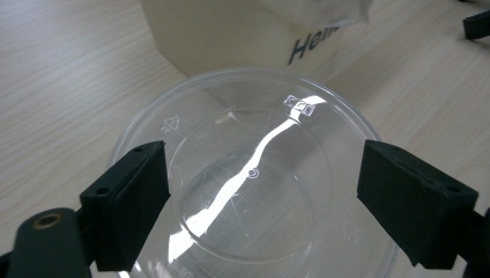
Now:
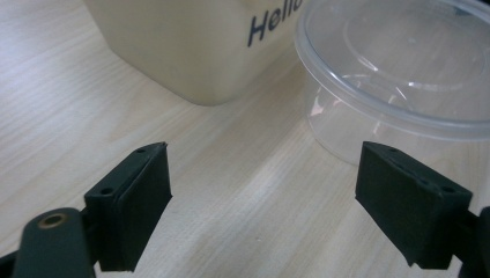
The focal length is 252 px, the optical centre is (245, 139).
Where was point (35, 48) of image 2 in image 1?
[93, 43]
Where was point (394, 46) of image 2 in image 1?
[430, 71]
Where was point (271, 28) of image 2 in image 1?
[310, 47]
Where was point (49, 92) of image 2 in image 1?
[104, 85]
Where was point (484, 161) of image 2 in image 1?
out of view
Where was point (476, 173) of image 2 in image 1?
out of view
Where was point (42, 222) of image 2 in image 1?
on the gripper
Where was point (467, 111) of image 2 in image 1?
out of view
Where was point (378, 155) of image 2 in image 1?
on the gripper
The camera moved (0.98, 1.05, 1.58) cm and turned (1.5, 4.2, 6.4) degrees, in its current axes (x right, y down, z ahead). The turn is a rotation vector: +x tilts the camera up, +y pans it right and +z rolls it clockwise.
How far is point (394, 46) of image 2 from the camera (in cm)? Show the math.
Same point in image 1: (430, 71)
Lens distortion: small
Corrected for the turn = (430, 71) rotated by (-1.5, -4.2, -6.4) degrees = (394, 63)
Parallax in y = 63 - 46 = 17 px
Pixels from centre = 63 - 139 = -76 px
Depth = (focal length * move down - pixels from centre * move ahead) / parallax = (252 * 1.05 - (-76) * 1.58) / 17 = (264.6 - (-120.08)) / 17 = 384.68 / 17 = 22.6 cm
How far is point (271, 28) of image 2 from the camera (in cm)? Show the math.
Same point in image 1: (310, 47)
Lens distortion: small
Corrected for the turn = (310, 47) rotated by (-1.5, -4.2, -6.4) degrees = (280, 50)
Parallax in y = 50 - 28 = 22 px
Pixels from centre = 50 - 139 = -89 px
Depth = (focal length * move down - pixels from centre * move ahead) / parallax = (252 * 1.05 - (-89) * 1.58) / 22 = (264.6 - (-140.62)) / 22 = 405.22 / 22 = 18.4 cm
